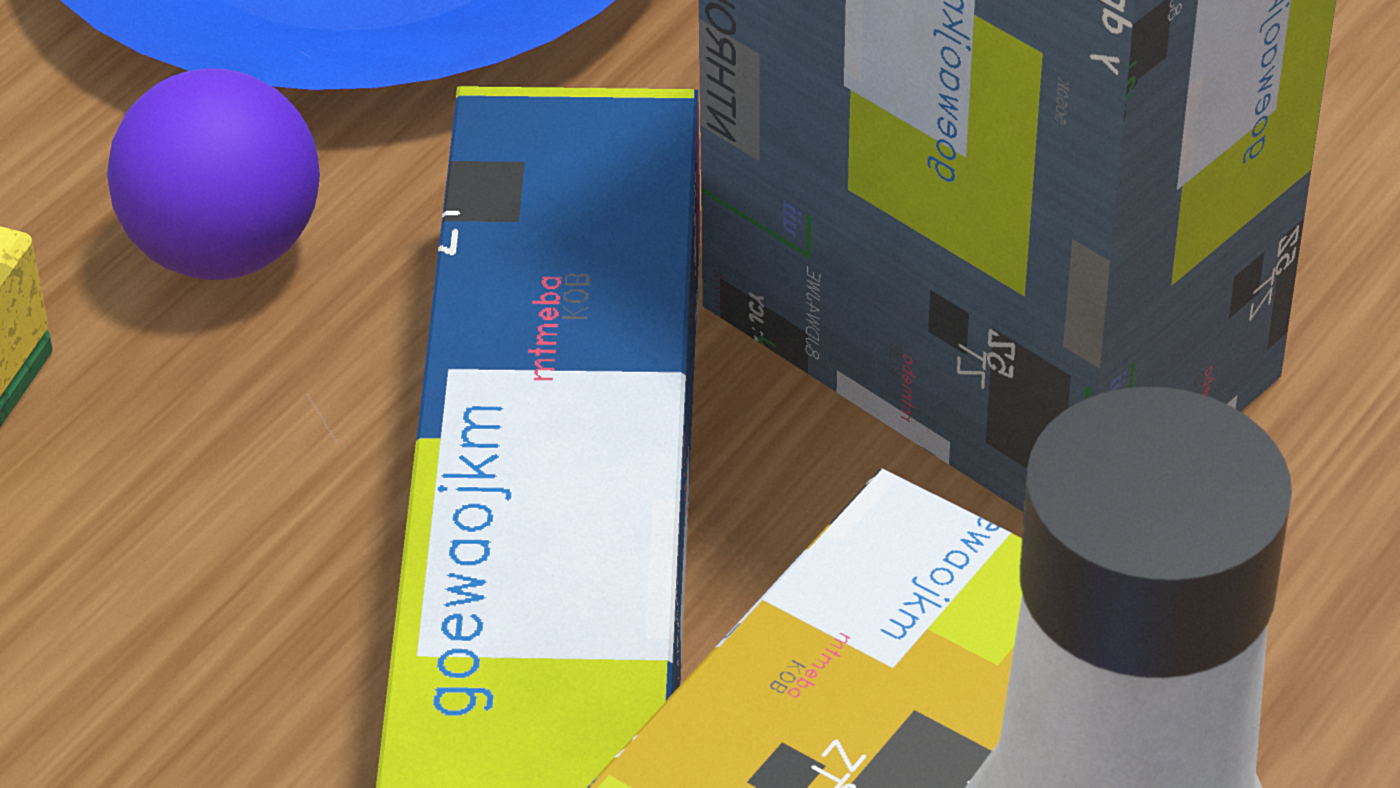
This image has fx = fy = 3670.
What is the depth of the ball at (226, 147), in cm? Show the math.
True size ≈ 4.3 cm
Edges: (166, 268), (260, 80)
Apparent size = √((260 − 166)² + (268 − 80)²) = 210 px
Distance = focal length × true size ÷ apparent size = 3670 × 4.3 ÷ 210 = 75.1 cm
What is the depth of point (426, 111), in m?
0.813
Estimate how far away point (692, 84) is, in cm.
81.8
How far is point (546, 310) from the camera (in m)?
0.711
